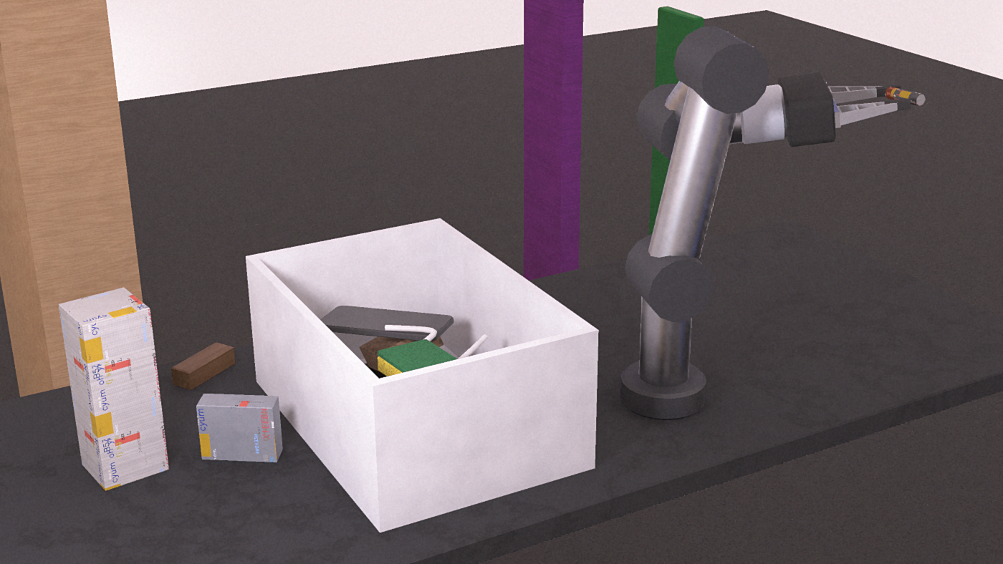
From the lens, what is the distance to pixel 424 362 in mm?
1490

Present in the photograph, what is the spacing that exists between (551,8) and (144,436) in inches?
63.20

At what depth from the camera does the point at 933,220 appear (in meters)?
4.637

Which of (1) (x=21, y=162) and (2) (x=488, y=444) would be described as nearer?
(2) (x=488, y=444)

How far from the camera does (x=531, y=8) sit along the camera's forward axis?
114.20 inches

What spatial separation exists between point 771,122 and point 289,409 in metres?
0.652

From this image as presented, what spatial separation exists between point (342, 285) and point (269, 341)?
132 mm

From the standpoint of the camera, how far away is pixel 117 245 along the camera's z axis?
9.014 feet

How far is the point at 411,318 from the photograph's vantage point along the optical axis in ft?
5.427

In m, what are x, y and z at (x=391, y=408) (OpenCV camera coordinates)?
(-0.109, 0.125, 1.361)

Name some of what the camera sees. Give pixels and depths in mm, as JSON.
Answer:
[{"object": "box", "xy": [239, 427], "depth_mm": 1521}]

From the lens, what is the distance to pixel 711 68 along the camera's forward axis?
146.2 cm

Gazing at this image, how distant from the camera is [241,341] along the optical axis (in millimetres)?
3817

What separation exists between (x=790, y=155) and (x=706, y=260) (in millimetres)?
3347

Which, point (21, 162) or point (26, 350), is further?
point (26, 350)

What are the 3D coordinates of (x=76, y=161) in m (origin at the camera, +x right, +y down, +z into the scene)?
(-0.821, -0.233, 2.647)

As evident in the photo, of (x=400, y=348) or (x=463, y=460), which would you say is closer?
(x=463, y=460)

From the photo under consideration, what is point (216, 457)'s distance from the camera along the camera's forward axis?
1.540 metres
